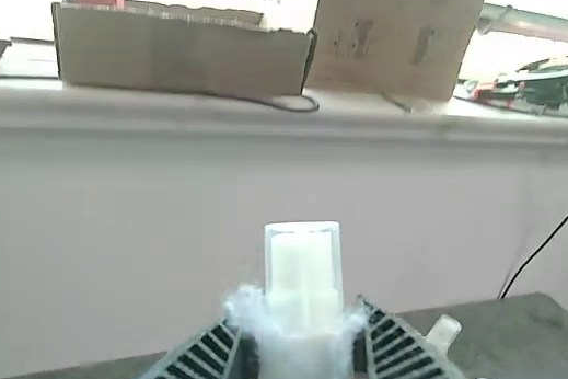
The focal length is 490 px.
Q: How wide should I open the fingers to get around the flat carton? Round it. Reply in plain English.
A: The flat carton is roughly 5 cm across.
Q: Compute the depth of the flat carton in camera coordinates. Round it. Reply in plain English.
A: In camera coordinates, the flat carton has a depth of 35 cm.
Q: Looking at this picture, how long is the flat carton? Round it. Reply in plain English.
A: The maximum extent of the flat carton is roughly 18 cm.
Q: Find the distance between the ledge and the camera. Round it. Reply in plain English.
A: Seen from the camera, the ledge lies at a depth of 36 cm.
